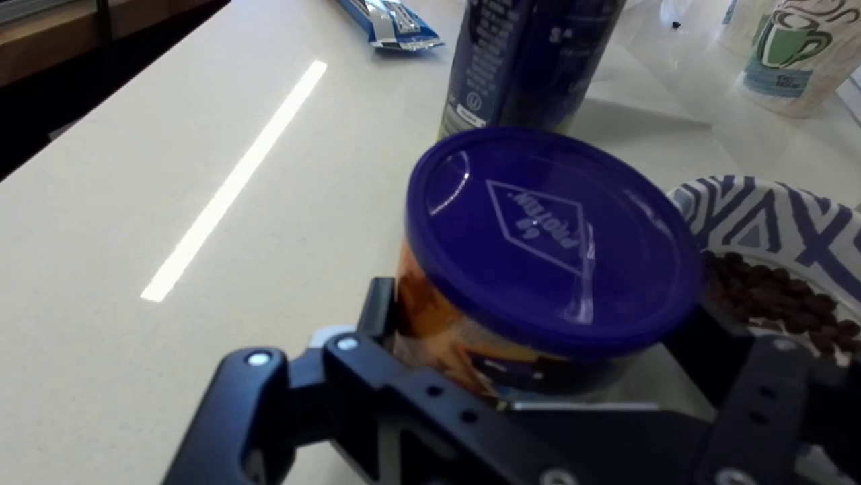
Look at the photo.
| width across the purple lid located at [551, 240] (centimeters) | 7.8 |
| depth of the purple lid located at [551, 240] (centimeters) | 13.0 |
